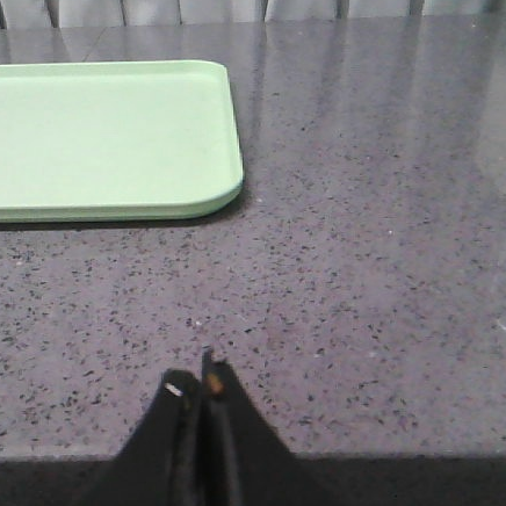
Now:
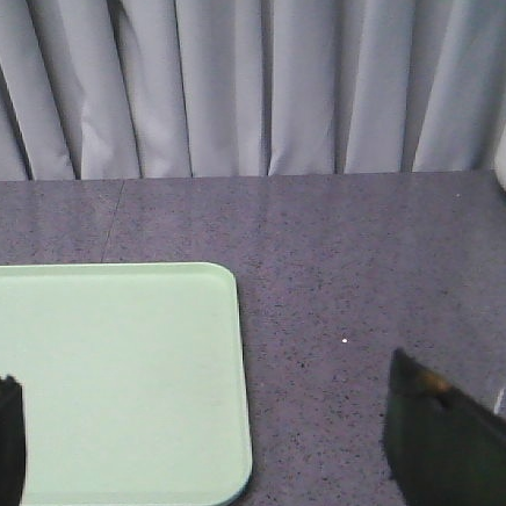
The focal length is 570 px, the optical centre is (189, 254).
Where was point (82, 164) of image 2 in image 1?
[61, 15]
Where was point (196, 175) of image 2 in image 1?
[186, 23]
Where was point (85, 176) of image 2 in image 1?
[63, 25]
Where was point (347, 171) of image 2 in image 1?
[350, 16]
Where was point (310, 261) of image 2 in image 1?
[311, 68]
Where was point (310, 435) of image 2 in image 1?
[313, 172]
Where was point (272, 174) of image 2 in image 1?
[268, 19]
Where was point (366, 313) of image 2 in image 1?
[375, 96]
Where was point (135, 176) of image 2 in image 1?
[118, 25]
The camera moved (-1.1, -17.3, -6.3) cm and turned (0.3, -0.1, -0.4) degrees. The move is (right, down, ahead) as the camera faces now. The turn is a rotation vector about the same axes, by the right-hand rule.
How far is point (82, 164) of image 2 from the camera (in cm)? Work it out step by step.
In image 1: (61, 15)
Lens distortion: small
Without the rotation = (61, 15) rotated by (-0.3, 0.1, 0.4) degrees = (64, 18)
Disparity in y = 18 − 164 = -146 px
Pixels from centre = 18 − 254 = -236 px
Depth = (focal length × move down − pixels from centre × move ahead) / disparity = (570 × (-17.3) − (-236) × (-6.3)) / (-146) = (-9861 − 1486.8) / (-146) = -11347.8 / (-146) = 77.7 cm
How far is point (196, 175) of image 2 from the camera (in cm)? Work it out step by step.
In image 1: (186, 23)
Lens distortion: small
Without the rotation = (186, 23) rotated by (-0.3, 0.1, 0.4) degrees = (189, 26)
Disparity in y = 26 − 175 = -149 px
Pixels from centre = 26 − 254 = -228 px
Depth = (focal length × move down − pixels from centre × move ahead) / disparity = (570 × (-17.3) − (-228) × (-6.3)) / (-149) = (-9861 − 1436.4) / (-149) = -11297.4 / (-149) = 75.8 cm
